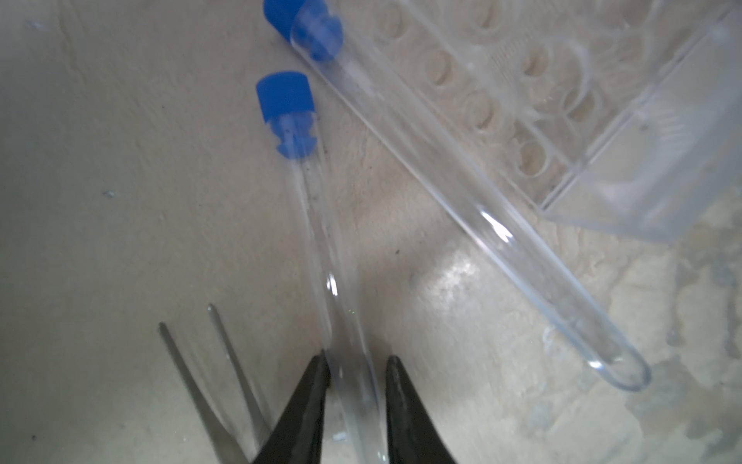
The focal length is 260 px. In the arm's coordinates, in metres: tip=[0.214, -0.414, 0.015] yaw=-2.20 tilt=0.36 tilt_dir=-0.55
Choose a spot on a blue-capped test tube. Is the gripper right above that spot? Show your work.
Blue-capped test tube: pixel (284, 95)
Where the gripper would land: (354, 368)
Offset right in the picture ≈ -0.020 m
Offset up in the picture ≈ 0.087 m
Picture right, in the arm's axes = (cos(yaw), sin(yaw)) = (cos(-2.20), sin(-2.20)) = (-0.589, -0.808)
Picture up, in the arm's axes = (-sin(yaw), cos(yaw)) = (0.808, -0.589)
Move = offset right * picture right + offset up * picture up = -0.020 * (-0.589, -0.808) + 0.087 * (0.808, -0.589) = (0.082, -0.035) m
Goal = tip + move = (0.214, -0.414) + (0.082, -0.035) = (0.296, -0.449) m
Distance to move = sqrt(0.082^2 + (-0.035)^2) = 0.089 m
Lined up (within 0.02 m)? 0.089 >= 0.02, so no
